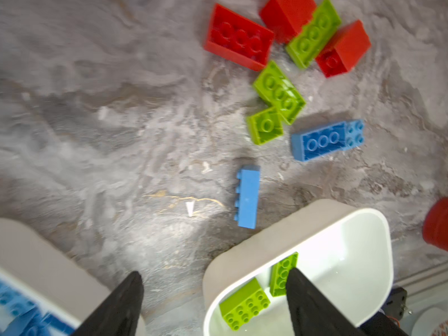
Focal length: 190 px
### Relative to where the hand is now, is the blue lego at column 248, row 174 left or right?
Right.

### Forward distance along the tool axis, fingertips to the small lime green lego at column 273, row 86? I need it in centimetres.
17.0 centimetres.

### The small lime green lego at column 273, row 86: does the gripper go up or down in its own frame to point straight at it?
Up.

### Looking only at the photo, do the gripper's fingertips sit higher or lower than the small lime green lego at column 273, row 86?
Lower.

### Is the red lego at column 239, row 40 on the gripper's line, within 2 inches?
No.

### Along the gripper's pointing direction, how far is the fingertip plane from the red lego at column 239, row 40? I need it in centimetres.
16.0 centimetres.

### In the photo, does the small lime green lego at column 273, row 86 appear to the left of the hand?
No.

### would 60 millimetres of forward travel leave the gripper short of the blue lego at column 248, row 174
Yes.

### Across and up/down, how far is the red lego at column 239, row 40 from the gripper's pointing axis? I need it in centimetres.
Right: 2.9 centimetres, up: 11.3 centimetres.

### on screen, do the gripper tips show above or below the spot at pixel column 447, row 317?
Above.

